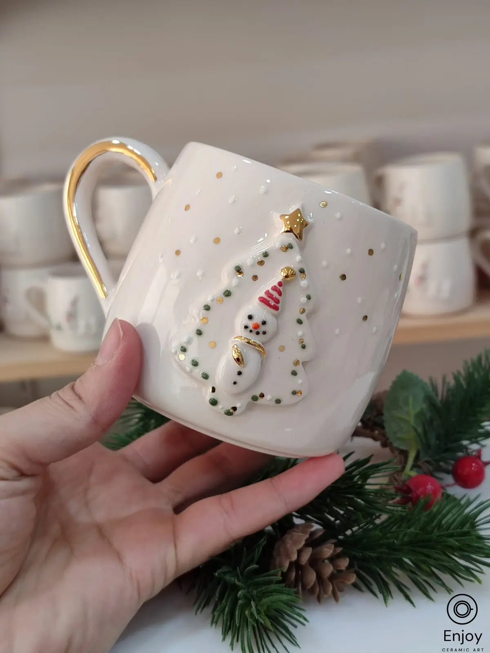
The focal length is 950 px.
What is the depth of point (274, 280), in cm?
35.3
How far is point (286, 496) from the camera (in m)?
0.395
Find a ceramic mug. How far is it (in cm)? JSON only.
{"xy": [250, 294], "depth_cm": 35.5}
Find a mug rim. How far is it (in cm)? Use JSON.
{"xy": [295, 180], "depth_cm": 35.1}
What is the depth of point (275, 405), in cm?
36.4
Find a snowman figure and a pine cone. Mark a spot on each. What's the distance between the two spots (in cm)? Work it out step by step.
Snowman figure: pixel (251, 339), depth ≈ 35.4 cm
Pine cone: pixel (312, 563), depth ≈ 38.8 cm
Difference across the image ≈ 9.5 cm
Depth difference = 38.8 - 35.4 = 3.4 cm
Distance = √(difference across the image² + depth difference²) = √(9.5² + 3.4²) = 10.1 cm
